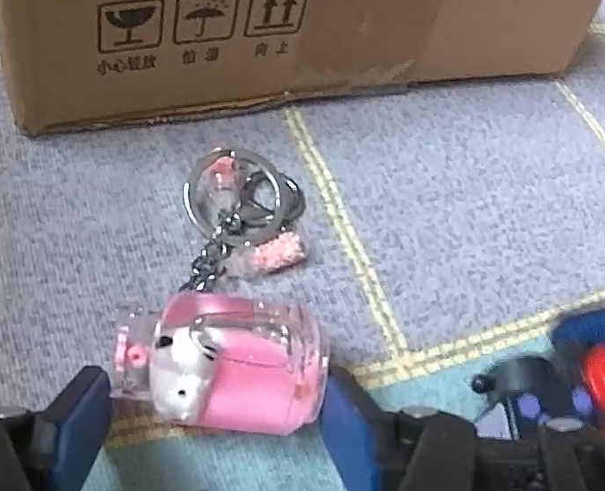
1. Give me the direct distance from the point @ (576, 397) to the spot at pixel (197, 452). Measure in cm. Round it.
10
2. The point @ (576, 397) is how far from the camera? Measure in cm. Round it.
17
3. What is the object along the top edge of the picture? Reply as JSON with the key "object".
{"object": "cardboard box"}
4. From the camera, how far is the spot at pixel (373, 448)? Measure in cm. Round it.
11
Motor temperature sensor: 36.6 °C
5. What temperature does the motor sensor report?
It reports 36.6 °C.
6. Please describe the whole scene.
A keychain with a clear, pink-filled bottle charm lies on a grey and teal fabric surface with yellow lines, between two dark gripper fingers. A brown carton with printed handling symbols sits behind it. Part of a dark object with purple spots and something red can be seen at the lower right.
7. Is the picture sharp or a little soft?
The picture is a little soft and grainy, though the main objects are still easy to make out.
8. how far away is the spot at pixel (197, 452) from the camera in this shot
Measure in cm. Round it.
16
